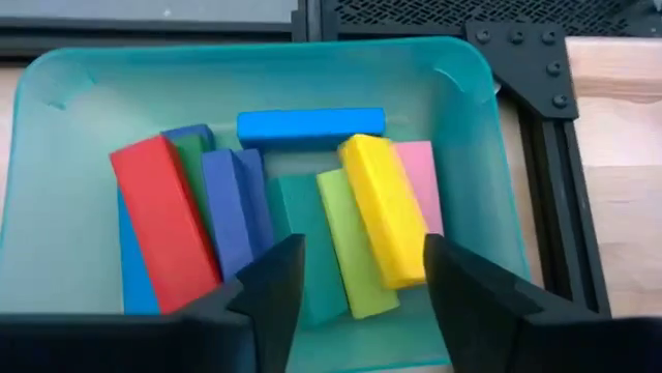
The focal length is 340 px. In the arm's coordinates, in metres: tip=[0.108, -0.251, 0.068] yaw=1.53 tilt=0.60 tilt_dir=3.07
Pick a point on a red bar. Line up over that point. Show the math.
Red bar: at (163, 222)
Going straight down, the gripper lands at: (352, 254)
Gap right in the image ≈ -0.080 m
Gap up in the image ≈ 0.012 m
Image right, in the arm's axes = (cos(yaw), sin(yaw)) = (cos(1.53), sin(1.53)) = (0.041, 0.999)
Image up, in the arm's axes = (-sin(yaw), cos(yaw)) = (-0.999, 0.041)
Move = gap right × image right + gap up × image up = -0.080 × (0.041, 0.999) + 0.012 × (-0.999, 0.041) = (-0.015, -0.079) m
Goal = tip + move = (0.108, -0.251) + (-0.015, -0.079) = (0.093, -0.330) m
Distance to move = √((-0.015)² + (-0.079)²) = 0.080 m
Lined up before moving (within 0.02 m)? 0.080 ≥ 0.02, so no
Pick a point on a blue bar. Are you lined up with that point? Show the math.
Blue bar: at (311, 124)
Going straight down, the gripper lands at: (352, 254)
Gap right in the image ≈ -0.020 m
Gap up in the image ≈ 0.063 m
Image right, in the arm's axes = (cos(yaw), sin(yaw)) = (cos(1.53), sin(1.53)) = (0.041, 0.999)
Image up, in the arm's axes = (-sin(yaw), cos(yaw)) = (-0.999, 0.041)
Move = gap right × image right + gap up × image up = -0.020 × (0.041, 0.999) + 0.063 × (-0.999, 0.041) = (-0.064, -0.017) m
Goal = tip + move = (0.108, -0.251) + (-0.064, -0.017) = (0.044, -0.268) m
Distance to move = √((-0.064)² + (-0.017)²) = 0.066 m
Lined up (within 0.02 m)? 0.066 ≥ 0.02, so no
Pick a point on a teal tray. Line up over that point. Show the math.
Teal tray: at (62, 238)
Going straight down, the gripper lands at: (352, 254)
Gap right in the image ≈ -0.121 m
Gap up in the image ≈ 0.004 m
Image right, in the arm's axes = (cos(yaw), sin(yaw)) = (cos(1.53), sin(1.53)) = (0.041, 0.999)
Image up, in the arm's axes = (-sin(yaw), cos(yaw)) = (-0.999, 0.041)
Move = gap right × image right + gap up × image up = -0.121 × (0.041, 0.999) + 0.004 × (-0.999, 0.041) = (-0.009, -0.121) m
Goal = tip + move = (0.108, -0.251) + (-0.009, -0.121) = (0.099, -0.372) m
Distance to move = √((-0.009)² + (-0.121)²) = 0.121 m
Lined up before moving (within 0.02 m)? 0.121 ≥ 0.02, so no
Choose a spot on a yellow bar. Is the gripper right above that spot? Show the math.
Yellow bar: at (385, 208)
Going straight down, the gripper lands at: (352, 254)
Gap right in the image ≈ 0.015 m
Gap up in the image ≈ 0.020 m
Image right, in the arm's axes = (cos(yaw), sin(yaw)) = (cos(1.53), sin(1.53)) = (0.041, 0.999)
Image up, in the arm's axes = (-sin(yaw), cos(yaw)) = (-0.999, 0.041)
Move = gap right × image right + gap up × image up = 0.015 × (0.041, 0.999) + 0.020 × (-0.999, 0.041) = (-0.019, 0.016) m
Goal = tip + move = (0.108, -0.251) + (-0.019, 0.016) = (0.089, -0.235) m
Distance to move = √((-0.019)² + 0.016²) = 0.025 m
Lined up (within 0.02 m)? 0.025 ≥ 0.02, so no
